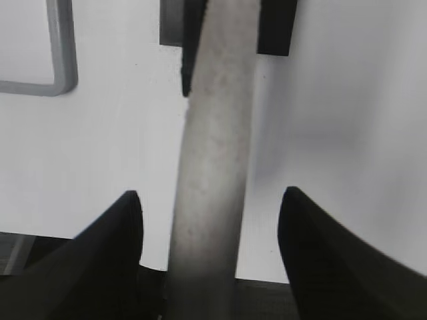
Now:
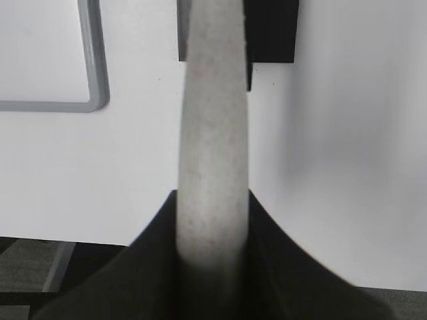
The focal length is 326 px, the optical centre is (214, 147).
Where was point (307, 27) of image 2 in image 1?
[304, 17]
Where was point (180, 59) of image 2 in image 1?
[161, 43]
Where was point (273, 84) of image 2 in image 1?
[262, 78]
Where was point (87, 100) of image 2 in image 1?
[52, 83]
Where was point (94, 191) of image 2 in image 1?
[58, 182]
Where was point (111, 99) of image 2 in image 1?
[79, 82]
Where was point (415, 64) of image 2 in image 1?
[414, 67]
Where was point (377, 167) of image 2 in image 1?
[363, 171]
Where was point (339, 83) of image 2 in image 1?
[333, 81]
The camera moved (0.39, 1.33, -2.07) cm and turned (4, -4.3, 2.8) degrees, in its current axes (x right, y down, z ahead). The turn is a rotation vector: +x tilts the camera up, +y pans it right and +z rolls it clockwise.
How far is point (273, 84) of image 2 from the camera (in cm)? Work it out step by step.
In image 1: (262, 78)
Lens distortion: small
Without the rotation = (262, 78) rotated by (-4, 4.3, -2.8) degrees = (284, 98)
Shift in y = 98 - 84 = 14 px
Pixels from centre = 98 - 147 = -49 px
Depth = (focal length * move down - pixels from centre * move ahead) / shift = (326 * 1.33 - (-49) * (-2.07)) / 14 = (433.58 - 101.43) / 14 = 332.15 / 14 = 23.7 cm
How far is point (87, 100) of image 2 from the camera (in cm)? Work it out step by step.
In image 1: (52, 83)
Lens distortion: small
Without the rotation = (52, 83) rotated by (-4, 4.3, -2.8) degrees = (81, 115)
Shift in y = 115 - 100 = 15 px
Pixels from centre = 115 - 147 = -32 px
Depth = (focal length * move down - pixels from centre * move ahead) / shift = (326 * 1.33 - (-32) * (-2.07)) / 15 = (433.58 - 66.24) / 15 = 367.34 / 15 = 24.5 cm
